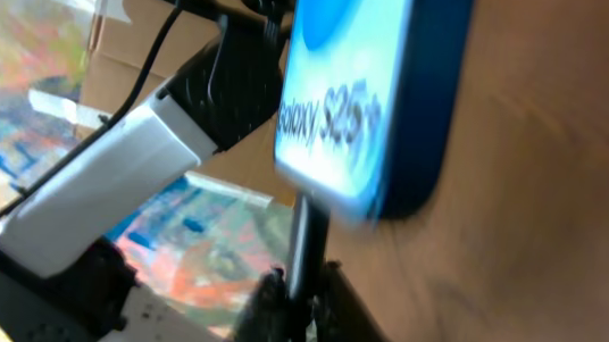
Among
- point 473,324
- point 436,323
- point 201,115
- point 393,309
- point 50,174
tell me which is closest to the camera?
point 201,115

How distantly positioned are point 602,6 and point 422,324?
1.261 ft

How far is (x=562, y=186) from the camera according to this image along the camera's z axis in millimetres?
339

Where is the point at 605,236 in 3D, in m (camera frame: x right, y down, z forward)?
(0.234, 0.051, 0.295)

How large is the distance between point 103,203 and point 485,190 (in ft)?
1.27

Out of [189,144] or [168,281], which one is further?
[168,281]

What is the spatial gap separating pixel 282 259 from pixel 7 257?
0.82 metres

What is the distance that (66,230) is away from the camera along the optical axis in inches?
10.53

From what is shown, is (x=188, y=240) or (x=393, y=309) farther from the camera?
(x=188, y=240)

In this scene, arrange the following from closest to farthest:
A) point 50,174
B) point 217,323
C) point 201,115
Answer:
point 201,115 < point 50,174 < point 217,323

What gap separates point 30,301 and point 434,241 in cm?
42.6

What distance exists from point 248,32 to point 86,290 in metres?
0.25

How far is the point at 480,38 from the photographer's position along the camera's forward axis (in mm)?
524

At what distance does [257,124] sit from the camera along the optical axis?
0.785ft

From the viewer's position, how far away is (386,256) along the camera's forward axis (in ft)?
1.86

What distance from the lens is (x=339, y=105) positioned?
2.52 inches

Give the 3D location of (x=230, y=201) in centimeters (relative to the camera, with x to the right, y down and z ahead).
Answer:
(-19.4, 7.9, 95.6)

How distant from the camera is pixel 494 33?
49.9cm

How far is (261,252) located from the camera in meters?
1.03

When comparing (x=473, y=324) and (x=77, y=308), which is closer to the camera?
(x=77, y=308)

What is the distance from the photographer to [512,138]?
1.352 feet

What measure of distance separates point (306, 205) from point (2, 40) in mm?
962

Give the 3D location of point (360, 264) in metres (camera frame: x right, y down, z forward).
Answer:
(0.095, 0.158, 0.633)
